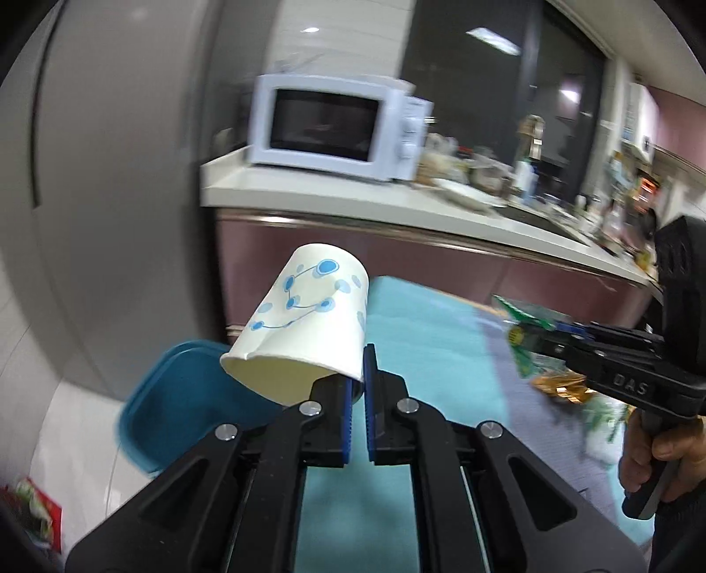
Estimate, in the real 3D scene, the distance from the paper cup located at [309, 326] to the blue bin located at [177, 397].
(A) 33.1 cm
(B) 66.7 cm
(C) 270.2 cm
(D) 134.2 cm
(A)
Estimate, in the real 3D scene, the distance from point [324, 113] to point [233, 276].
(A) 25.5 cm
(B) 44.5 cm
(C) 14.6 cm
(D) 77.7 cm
(B)
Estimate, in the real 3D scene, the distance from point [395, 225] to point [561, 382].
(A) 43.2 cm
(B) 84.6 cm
(A)
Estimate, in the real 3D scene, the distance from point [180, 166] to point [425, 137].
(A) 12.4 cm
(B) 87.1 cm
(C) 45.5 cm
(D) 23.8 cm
(B)
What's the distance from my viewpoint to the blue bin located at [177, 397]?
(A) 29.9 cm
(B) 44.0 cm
(A)
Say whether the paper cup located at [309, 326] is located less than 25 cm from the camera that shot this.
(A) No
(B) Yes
(B)
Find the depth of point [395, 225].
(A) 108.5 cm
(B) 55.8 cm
(B)
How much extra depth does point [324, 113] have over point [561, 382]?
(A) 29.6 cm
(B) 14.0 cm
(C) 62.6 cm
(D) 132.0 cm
(A)
